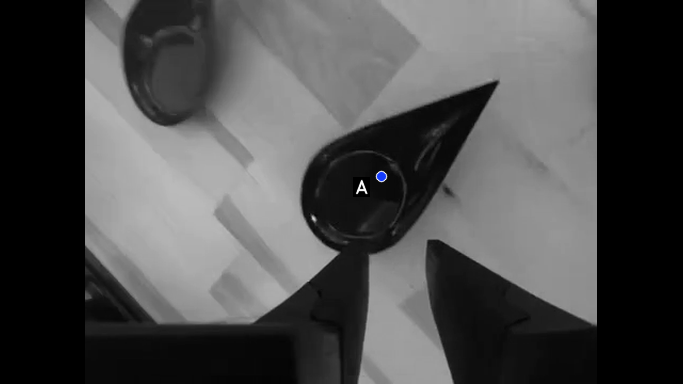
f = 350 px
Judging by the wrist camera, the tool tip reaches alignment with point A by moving up.
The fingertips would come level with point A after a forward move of 3.7 cm.
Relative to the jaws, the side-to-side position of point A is 0.4 cm left.
